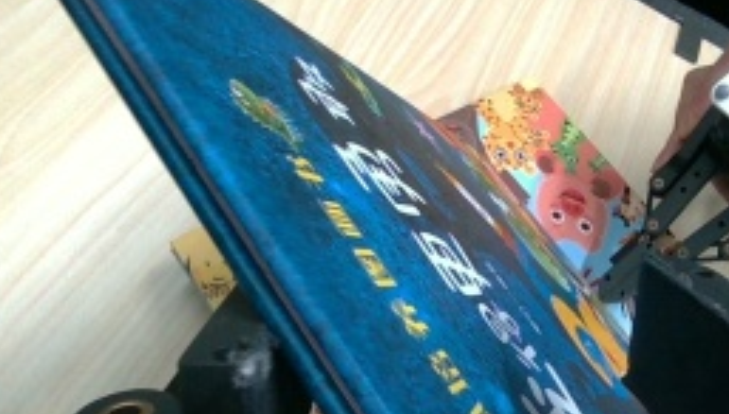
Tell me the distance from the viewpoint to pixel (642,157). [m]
Around 0.439 meters.

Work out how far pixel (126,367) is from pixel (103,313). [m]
Around 0.030 meters.

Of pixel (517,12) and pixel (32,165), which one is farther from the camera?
Pixel (517,12).

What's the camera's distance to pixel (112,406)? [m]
Around 0.065 meters.

